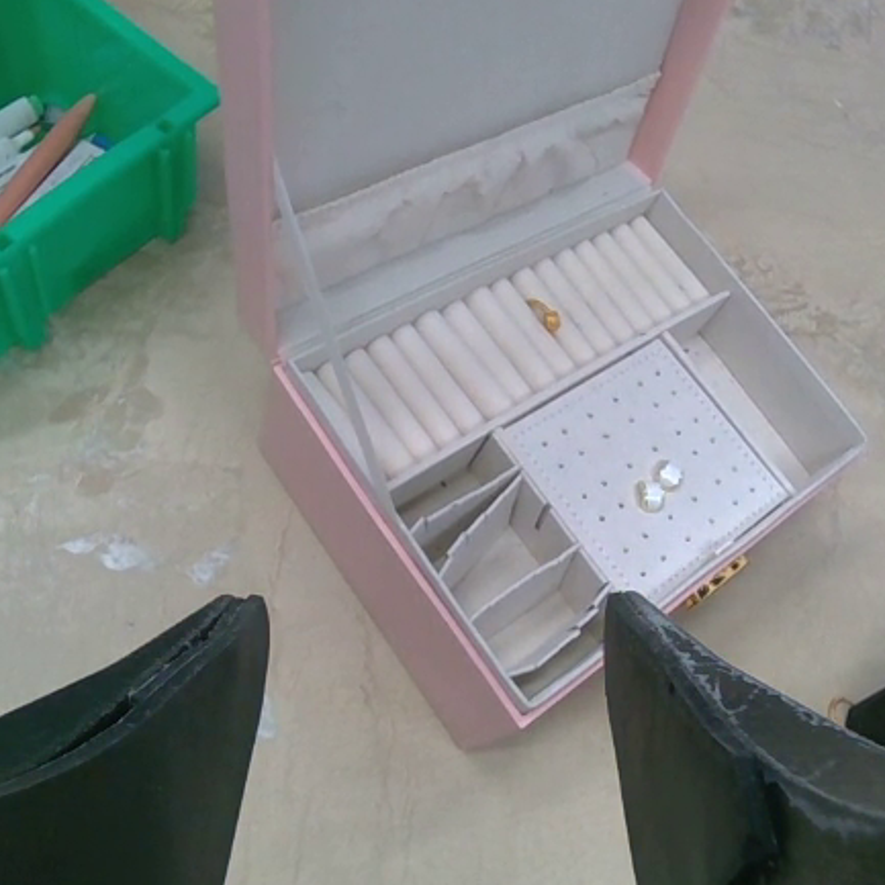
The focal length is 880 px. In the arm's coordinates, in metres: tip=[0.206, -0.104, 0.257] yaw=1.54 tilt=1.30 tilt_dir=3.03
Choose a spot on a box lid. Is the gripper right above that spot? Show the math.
Box lid: pixel (444, 86)
Going straight down, the gripper lands at: (289, 781)
Error right in the image ~ 0.019 m
Error up in the image ~ 0.225 m
Image right, in the arm's axes = (cos(yaw), sin(yaw)) = (cos(1.54), sin(1.54)) = (0.031, 1.000)
Image up, in the arm's axes = (-sin(yaw), cos(yaw)) = (-1.000, 0.031)
Move = error right * image right + error up * image up = 0.019 * (0.031, 1.000) + 0.225 * (-1.000, 0.031) = (-0.224, 0.026) m
Goal = tip + move = (0.206, -0.104) + (-0.224, 0.026) = (-0.018, -0.078) m
Length of the move = sqrt((-0.224)**2 + 0.026**2) = 0.226 m
Lined up (within 0.02 m)? 0.226 >= 0.02, so no
